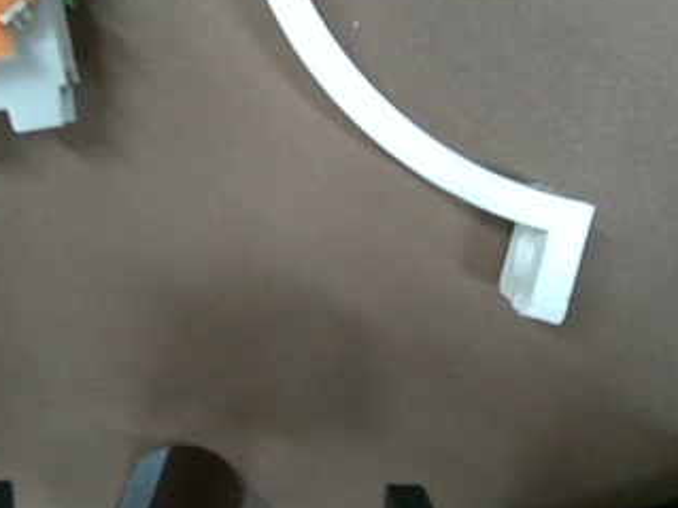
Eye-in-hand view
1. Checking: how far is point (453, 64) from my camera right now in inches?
7.0 inches
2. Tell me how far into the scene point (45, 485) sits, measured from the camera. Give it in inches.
7.9 inches
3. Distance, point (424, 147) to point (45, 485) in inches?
5.0 inches
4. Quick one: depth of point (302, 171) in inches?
7.2 inches
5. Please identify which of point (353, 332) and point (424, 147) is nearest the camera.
point (424, 147)
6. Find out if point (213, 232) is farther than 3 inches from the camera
yes
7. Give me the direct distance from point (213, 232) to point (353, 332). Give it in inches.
1.6 inches
